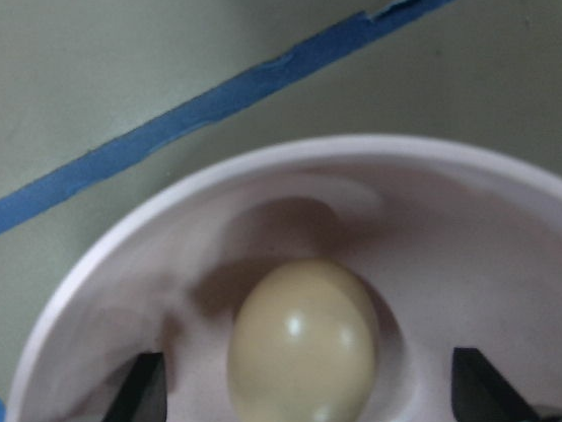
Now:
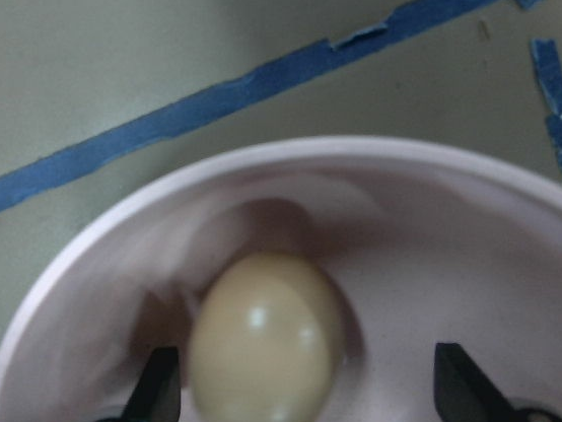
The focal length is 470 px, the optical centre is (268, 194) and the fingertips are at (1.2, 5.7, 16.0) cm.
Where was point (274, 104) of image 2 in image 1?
[314, 81]
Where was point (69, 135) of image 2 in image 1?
[115, 126]
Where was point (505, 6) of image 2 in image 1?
out of view
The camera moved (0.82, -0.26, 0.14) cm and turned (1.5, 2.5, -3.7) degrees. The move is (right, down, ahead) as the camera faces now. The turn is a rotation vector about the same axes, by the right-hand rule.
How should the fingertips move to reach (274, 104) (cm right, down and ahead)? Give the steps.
Match in image 1: (314, 81)
Lens distortion: small
With the camera's turn undone = (314, 81) rotated by (-1.5, -2.5, 3.7) degrees = (300, 97)
Parallax in x = 300 − 274 = 26 px
Pixels from centre = 300 − 268 = 32 px
Depth = (focal length × move right − pixels from centre × move ahead) ÷ parallax = (470 × 0.82 − 32 × 0.14) ÷ 26 = (385.4 − 4.48) ÷ 26 = 380.92 ÷ 26 = 14.7 cm
Right of the camera = (x − centre x) × depth ÷ focal length = (274 − 268) × 14.7 ÷ 470 = 0.2 cm
Down from the camera = (y − centre y) × depth ÷ focal length = (104 − 194) × 14.7 ÷ 470 = -2.8 cm
Offset = (right, down, depth) − fingertips = (0.2, -2.8, 14.7) − (1.2, 5.7, 16.0) = (-1.0, -8.5, -1.3) cm
If I closed now, would that point be between the fingertips? no
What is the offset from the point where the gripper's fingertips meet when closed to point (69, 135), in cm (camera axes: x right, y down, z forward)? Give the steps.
Match in image 1: (115, 126)
Lens distortion: small
With the camera's turn undone = (115, 126) rotated by (-1.5, -2.5, 3.7) degrees = (97, 127)
Parallax in x = 97 − 69 = 28 px
Pixels from centre = 97 − 268 = -171 px
Depth = (focal length × move right − pixels from centre × move ahead) ÷ parallax = (470 × 0.82 − (-171) × 0.14) ÷ 28 = (385.4 − (-23.94)) ÷ 28 = 409.34 ÷ 28 = 14.6 cm
Right of the camera = (x − centre x) × depth ÷ focal length = (69 − 268) × 14.6 ÷ 470 = -6.2 cm
Down from the camera = (y − centre y) × depth ÷ focal length = (135 − 194) × 14.6 ÷ 470 = -1.8 cm
Offset = (right, down, depth) − fingertips = (-6.2, -1.8, 14.6) − (1.2, 5.7, 16.0) = (-7.4, -7.5, -1.4) cm
If I closed now, would that point be between the fingertips? no
